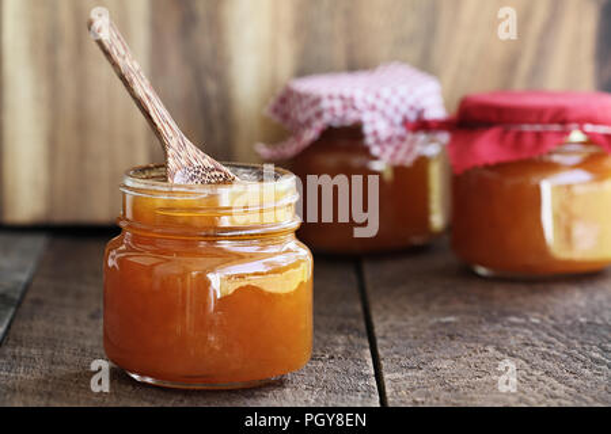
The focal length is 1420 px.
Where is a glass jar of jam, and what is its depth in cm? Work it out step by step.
Position in the image: (207, 281)
Endpoints: (201, 387), (228, 164)
Apparent span = √((228 - 201)² + (387 - 164)²) = 225 px
Physical span ≈ 8.0 cm
Distance from the camera = focal length × physical span / apparent span = 1420 × 8.0 / 225 = 50.5 cm
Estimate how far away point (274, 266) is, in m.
0.508
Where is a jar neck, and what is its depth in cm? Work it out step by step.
Position in the image: (211, 208)
Endpoints: (122, 209), (295, 206)
Apparent span = √((295 - 122)² + (209 - 206)²) = 173 px
Physical span ≈ 6.2 cm
Distance from the camera = focal length × physical span / apparent span = 1420 × 6.2 / 173 = 50.9 cm
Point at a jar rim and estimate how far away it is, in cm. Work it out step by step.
Position in the image: (239, 168)
Endpoints: (124, 181), (295, 176)
Apparent span = √((295 - 124)² + (181 - 176)²) = 171 px
Physical span ≈ 6.3 cm
Distance from the camera = focal length × physical span / apparent span = 1420 × 6.3 / 171 = 52.3 cm
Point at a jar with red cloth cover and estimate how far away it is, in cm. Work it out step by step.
Position in the image: (368, 152)
Endpoints: (331, 73), (401, 247)
Apparent span = √((401 - 331)² + (247 - 73)²) = 188 px
Physical span ≈ 9.3 cm
Distance from the camera = focal length × physical span / apparent span = 1420 × 9.3 / 188 = 70.2 cm
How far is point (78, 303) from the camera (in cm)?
62.3
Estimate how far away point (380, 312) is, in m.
0.613
